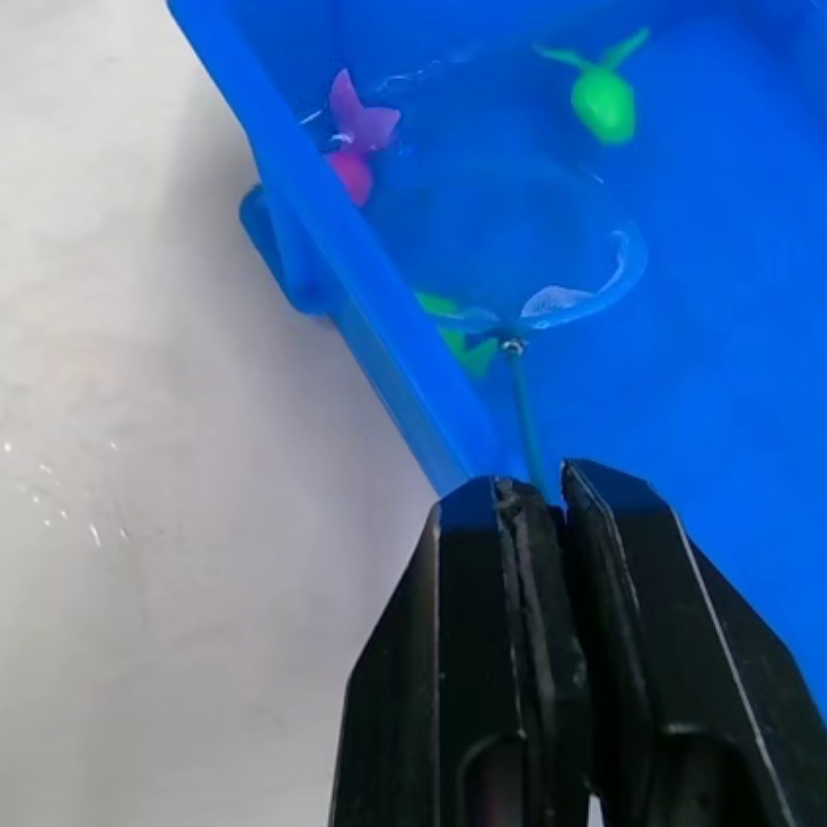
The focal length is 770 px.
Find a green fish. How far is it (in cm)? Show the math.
Pixel: (601, 96)
Opposite edges: (598, 61), (615, 146)
Apparent size = sqrt((615 - 598)**2 + (146 - 61)**2) = 87 px
Actual size ~ 2.6 cm
Distance = focal length * actual size / apparent size = 770 * 2.6 / 87 = 23.0 cm
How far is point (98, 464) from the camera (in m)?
0.19
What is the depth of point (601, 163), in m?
0.21
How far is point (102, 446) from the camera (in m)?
0.19
